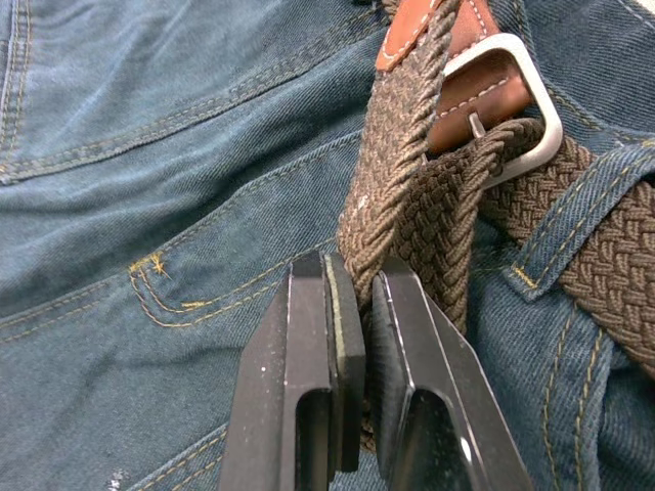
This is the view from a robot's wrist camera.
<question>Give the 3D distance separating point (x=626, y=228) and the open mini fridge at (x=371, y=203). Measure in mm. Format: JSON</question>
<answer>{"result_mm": null}</answer>
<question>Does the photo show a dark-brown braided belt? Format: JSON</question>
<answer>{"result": true}</answer>
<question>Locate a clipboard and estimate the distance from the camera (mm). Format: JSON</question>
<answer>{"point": null, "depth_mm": null}</answer>
